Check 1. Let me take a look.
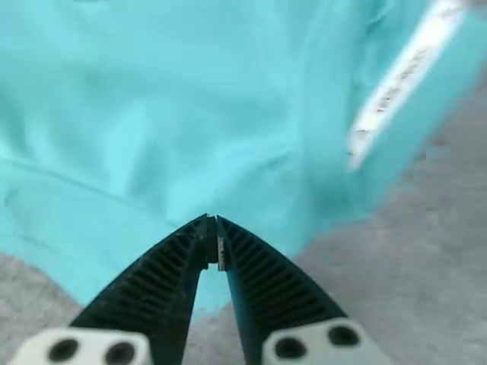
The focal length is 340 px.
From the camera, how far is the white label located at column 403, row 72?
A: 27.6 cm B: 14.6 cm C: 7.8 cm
B: 14.6 cm
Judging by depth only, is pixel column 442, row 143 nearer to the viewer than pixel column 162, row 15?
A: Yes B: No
B: No
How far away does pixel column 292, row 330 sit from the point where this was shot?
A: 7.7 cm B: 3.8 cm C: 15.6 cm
A: 7.7 cm
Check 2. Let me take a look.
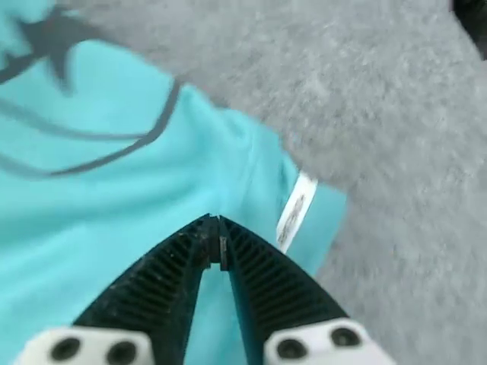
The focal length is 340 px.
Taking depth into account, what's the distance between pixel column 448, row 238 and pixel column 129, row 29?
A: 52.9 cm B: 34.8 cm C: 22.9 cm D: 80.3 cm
C: 22.9 cm
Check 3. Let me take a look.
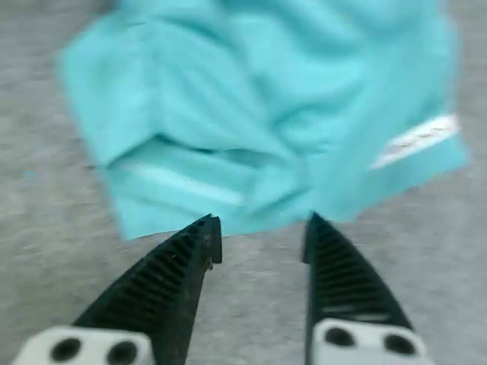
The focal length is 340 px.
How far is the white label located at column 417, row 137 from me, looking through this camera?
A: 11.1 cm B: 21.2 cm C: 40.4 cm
B: 21.2 cm
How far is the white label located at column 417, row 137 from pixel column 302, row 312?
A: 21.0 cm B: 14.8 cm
B: 14.8 cm
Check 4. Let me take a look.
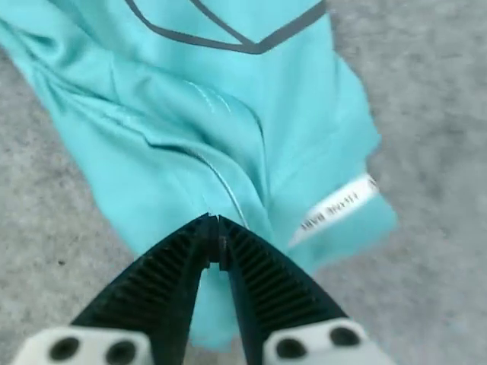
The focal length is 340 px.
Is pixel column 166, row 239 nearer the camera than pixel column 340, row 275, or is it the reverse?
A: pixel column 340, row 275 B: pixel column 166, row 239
B: pixel column 166, row 239
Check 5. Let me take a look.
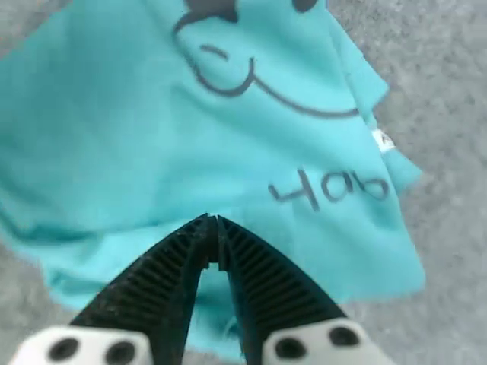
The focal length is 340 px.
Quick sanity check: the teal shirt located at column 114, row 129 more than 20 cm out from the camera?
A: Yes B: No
B: No
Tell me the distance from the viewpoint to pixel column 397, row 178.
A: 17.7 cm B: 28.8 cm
A: 17.7 cm
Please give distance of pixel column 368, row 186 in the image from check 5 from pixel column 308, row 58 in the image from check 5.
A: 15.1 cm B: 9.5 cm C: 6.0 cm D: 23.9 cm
C: 6.0 cm
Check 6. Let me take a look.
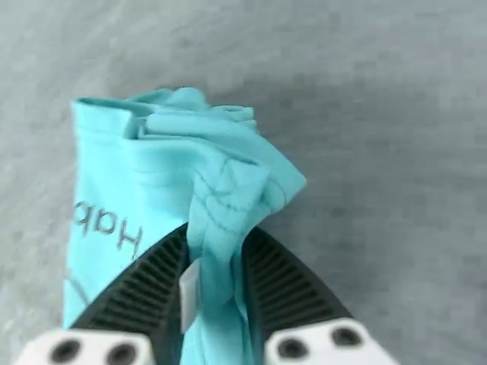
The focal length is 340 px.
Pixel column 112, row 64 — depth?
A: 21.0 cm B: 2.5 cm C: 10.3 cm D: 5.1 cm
A: 21.0 cm
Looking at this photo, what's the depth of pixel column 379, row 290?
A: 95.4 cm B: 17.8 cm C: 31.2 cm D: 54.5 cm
B: 17.8 cm
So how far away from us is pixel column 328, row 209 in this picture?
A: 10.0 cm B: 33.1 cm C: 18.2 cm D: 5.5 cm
C: 18.2 cm
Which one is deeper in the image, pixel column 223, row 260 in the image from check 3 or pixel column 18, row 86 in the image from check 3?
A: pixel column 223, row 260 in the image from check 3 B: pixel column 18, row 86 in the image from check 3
A: pixel column 223, row 260 in the image from check 3
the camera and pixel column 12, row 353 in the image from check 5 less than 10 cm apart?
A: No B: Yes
A: No
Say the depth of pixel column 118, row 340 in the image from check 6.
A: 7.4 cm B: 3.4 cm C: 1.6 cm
A: 7.4 cm
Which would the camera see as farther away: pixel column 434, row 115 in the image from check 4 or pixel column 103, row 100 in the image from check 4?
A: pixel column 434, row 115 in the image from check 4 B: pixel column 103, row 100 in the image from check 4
A: pixel column 434, row 115 in the image from check 4
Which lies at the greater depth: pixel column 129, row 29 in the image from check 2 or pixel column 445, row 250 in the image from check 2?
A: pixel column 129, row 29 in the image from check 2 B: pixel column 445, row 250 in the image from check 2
B: pixel column 445, row 250 in the image from check 2
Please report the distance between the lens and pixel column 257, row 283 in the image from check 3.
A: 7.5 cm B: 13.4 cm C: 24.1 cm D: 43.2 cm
C: 24.1 cm
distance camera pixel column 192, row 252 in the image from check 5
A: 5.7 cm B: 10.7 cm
B: 10.7 cm
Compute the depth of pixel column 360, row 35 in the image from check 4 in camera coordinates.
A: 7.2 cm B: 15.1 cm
B: 15.1 cm
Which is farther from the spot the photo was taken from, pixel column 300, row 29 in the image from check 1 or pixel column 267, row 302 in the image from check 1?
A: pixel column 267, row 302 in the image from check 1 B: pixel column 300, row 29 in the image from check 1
B: pixel column 300, row 29 in the image from check 1
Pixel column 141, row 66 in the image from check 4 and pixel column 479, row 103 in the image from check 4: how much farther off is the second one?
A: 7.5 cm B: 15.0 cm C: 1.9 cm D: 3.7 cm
D: 3.7 cm
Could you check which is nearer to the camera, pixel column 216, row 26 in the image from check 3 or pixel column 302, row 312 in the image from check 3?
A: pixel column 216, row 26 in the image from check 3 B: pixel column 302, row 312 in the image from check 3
A: pixel column 216, row 26 in the image from check 3
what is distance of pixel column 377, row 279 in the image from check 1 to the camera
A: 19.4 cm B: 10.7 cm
A: 19.4 cm
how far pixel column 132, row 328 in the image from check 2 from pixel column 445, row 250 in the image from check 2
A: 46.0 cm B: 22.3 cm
B: 22.3 cm
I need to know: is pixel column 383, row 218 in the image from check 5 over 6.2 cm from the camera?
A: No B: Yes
B: Yes
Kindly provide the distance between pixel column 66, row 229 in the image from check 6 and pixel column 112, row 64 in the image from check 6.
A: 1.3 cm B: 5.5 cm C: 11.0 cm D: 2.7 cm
C: 11.0 cm
